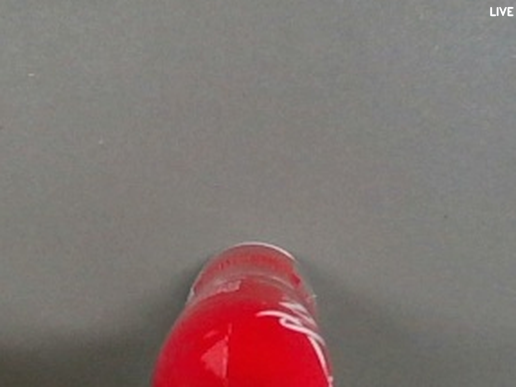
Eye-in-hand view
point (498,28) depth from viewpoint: 297 millimeters
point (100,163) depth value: 301 millimeters
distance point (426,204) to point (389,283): 38 millimeters
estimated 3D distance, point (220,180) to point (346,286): 73 millimeters
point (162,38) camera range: 296 millimeters
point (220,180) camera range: 302 millimeters
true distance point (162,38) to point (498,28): 140 millimeters
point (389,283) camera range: 308 millimeters
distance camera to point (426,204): 304 millimeters
